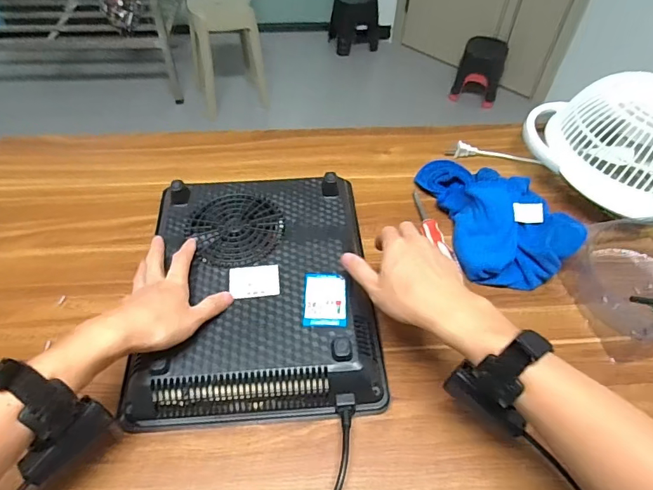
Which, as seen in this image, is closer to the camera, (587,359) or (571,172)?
(587,359)

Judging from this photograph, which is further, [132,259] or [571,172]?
[571,172]

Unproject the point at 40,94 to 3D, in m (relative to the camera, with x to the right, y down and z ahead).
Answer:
(-1.327, -0.696, 2.032)

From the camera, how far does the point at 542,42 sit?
2.042 metres

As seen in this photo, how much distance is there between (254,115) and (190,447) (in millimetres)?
1936

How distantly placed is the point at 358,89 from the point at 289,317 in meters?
2.308

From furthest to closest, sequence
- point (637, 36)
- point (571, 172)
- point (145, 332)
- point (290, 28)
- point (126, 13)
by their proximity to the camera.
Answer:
point (290, 28), point (126, 13), point (637, 36), point (571, 172), point (145, 332)

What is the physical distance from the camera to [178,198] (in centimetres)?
59.3

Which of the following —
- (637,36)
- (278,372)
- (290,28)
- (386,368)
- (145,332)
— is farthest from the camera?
(290,28)

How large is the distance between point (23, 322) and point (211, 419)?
0.270 metres

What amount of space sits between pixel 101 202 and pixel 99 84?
5.698 ft

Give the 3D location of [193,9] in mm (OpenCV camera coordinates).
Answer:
(-547, -965, 1811)

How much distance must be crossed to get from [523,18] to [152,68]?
5.709ft

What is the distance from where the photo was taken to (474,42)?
85.61 inches

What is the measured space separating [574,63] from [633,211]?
5.333 ft

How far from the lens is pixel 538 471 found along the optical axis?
428 millimetres

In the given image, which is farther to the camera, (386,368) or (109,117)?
(109,117)

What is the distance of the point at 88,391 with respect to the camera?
44.2 centimetres

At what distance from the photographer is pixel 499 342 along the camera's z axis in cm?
34.2

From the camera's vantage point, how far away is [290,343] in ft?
1.486

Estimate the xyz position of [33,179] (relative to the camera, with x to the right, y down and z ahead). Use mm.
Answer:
(-422, -95, 631)

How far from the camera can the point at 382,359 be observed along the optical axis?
492 mm

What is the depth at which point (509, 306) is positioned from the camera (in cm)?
56.0
